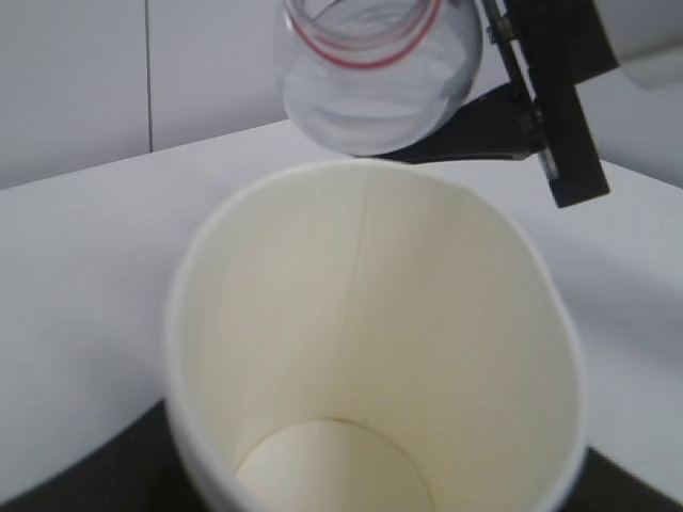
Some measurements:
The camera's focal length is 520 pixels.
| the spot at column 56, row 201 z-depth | 325mm |
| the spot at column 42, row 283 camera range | 257mm |
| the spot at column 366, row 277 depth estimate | 134mm |
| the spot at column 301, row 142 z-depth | 490mm |
